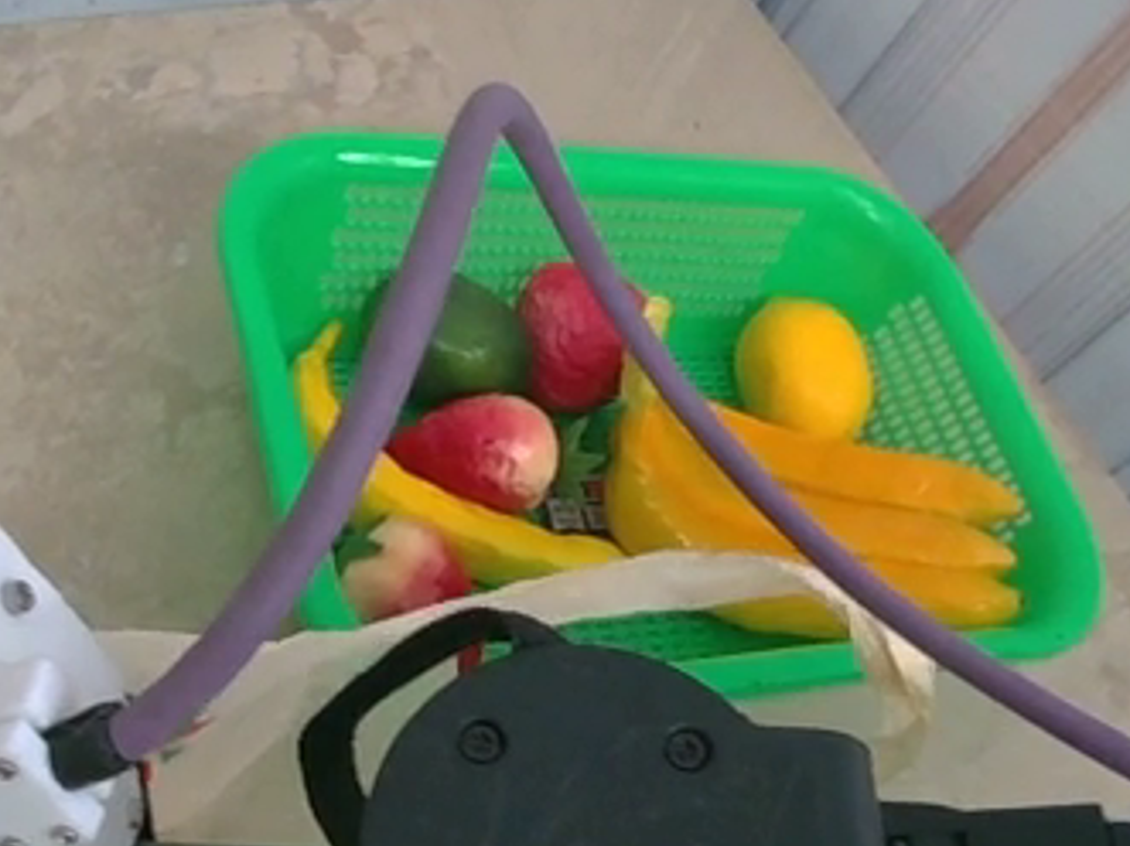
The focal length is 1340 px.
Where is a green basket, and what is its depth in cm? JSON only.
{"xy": [722, 237], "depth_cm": 66.6}
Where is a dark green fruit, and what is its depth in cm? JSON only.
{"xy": [479, 346], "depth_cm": 58.0}
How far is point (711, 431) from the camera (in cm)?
29.8
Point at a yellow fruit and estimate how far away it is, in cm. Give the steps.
Pixel: (803, 373)
Endpoints: (735, 370), (872, 370)
Size in pixels = 872 - 735 = 137 px
Real size ≈ 6.6 cm
Depth = focal length × real size / size in pixels = 1340 × 6.6 / 137 = 64.6 cm
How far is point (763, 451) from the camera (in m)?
0.628
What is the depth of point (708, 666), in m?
0.488
